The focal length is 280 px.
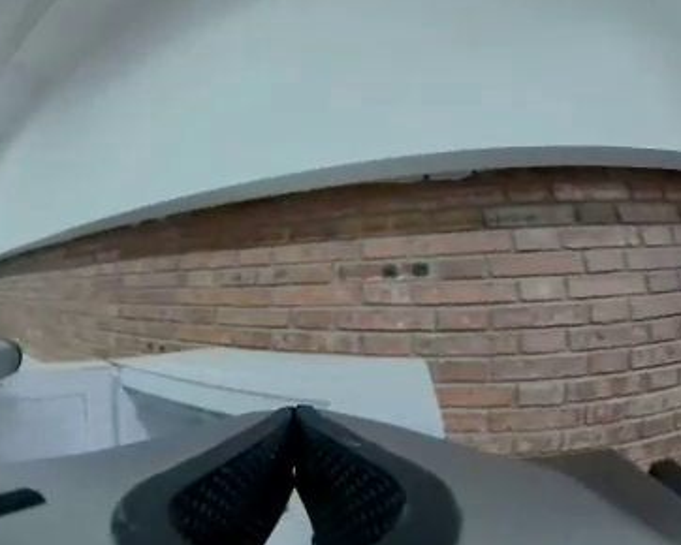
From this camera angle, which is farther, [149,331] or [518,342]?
[149,331]

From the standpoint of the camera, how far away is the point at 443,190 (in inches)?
26.41

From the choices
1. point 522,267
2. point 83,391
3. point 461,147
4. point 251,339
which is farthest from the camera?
point 251,339

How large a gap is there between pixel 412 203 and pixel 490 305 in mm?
295

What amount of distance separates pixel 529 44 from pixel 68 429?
1.153 metres

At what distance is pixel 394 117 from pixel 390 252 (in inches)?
12.17

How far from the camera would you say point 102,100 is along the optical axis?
97.5cm

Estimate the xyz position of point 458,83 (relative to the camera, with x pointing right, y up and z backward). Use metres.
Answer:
(0.274, 0.418, -0.558)

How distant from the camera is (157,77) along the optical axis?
0.855 meters

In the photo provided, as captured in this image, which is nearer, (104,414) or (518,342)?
(104,414)

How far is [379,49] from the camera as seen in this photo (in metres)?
0.619

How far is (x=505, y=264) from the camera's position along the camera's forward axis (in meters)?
0.615

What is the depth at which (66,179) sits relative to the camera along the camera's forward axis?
3.121ft

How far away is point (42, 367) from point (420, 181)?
80.8 cm

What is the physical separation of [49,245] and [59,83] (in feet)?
4.523

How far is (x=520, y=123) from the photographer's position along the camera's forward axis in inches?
20.30

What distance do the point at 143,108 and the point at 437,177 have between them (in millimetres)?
1074

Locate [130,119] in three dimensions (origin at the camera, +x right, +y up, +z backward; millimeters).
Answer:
(-809, 614, -857)

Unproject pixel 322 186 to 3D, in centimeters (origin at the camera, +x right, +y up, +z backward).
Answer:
(-4.5, 22.8, -74.0)

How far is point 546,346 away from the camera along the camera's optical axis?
1.864 feet

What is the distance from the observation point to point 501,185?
2.091 ft

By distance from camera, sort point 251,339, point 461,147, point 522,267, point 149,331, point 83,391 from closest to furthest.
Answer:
1. point 83,391
2. point 461,147
3. point 522,267
4. point 251,339
5. point 149,331

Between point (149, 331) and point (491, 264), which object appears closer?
point (491, 264)
